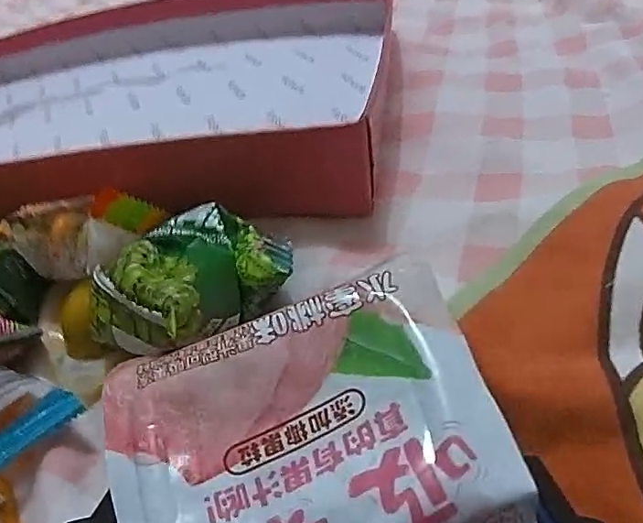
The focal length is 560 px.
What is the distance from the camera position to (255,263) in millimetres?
140

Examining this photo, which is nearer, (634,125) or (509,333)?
(509,333)

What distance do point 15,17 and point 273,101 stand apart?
1.535 ft

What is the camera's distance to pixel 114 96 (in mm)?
265

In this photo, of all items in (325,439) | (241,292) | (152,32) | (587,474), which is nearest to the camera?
(325,439)

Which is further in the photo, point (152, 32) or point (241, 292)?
point (152, 32)

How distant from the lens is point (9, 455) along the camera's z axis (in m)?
0.12

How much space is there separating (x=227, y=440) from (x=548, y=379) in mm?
81

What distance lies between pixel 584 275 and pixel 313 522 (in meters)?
0.10

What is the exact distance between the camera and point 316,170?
164 millimetres

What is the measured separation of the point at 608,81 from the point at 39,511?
0.838ft

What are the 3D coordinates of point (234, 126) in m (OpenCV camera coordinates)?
(-0.036, -0.056, 0.226)

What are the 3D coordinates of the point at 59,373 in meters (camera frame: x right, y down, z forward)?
(-0.080, 0.032, 0.155)

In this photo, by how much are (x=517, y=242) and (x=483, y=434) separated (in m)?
0.09

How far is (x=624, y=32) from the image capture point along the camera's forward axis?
224 millimetres

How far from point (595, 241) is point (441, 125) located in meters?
0.08

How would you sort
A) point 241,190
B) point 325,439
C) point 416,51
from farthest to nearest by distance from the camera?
point 416,51 > point 241,190 > point 325,439

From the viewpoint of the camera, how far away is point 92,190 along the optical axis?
175mm

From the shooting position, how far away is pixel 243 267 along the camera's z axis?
0.14m

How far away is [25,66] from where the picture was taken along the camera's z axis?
1.027 ft

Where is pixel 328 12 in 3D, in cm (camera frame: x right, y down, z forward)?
(0.3, -13.1, 27.6)

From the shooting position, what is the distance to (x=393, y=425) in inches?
3.52
